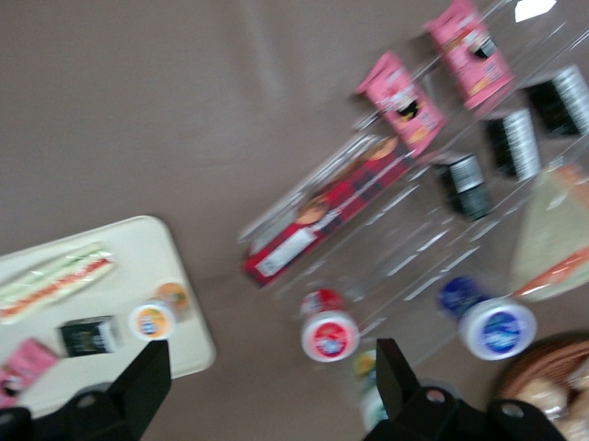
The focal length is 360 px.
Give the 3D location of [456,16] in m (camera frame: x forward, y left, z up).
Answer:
(0.420, -0.189, 0.245)

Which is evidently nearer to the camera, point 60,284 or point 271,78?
point 271,78

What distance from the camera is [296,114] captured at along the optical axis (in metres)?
0.498

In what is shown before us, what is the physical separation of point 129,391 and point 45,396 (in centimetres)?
63.1

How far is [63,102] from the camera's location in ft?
1.588

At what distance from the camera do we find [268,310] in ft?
1.823

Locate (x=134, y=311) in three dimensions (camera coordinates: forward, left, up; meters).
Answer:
(0.460, 0.213, -0.119)

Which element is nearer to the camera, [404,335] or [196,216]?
[196,216]

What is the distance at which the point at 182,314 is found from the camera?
0.548 meters

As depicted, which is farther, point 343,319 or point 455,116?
point 455,116

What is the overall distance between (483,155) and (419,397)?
499 mm

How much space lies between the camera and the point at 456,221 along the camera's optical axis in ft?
1.744

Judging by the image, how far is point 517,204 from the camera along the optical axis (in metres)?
0.529

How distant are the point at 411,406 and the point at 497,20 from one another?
0.563 metres

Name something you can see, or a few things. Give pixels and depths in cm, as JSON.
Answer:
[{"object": "red-lidded cup", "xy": [329, 333], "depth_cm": 38.2}, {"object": "blue-lidded cup", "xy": [498, 325], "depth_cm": 31.8}]

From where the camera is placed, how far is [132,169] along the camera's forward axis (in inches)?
19.90

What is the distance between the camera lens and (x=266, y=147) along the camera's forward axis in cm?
50.6

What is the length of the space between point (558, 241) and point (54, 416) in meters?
0.397
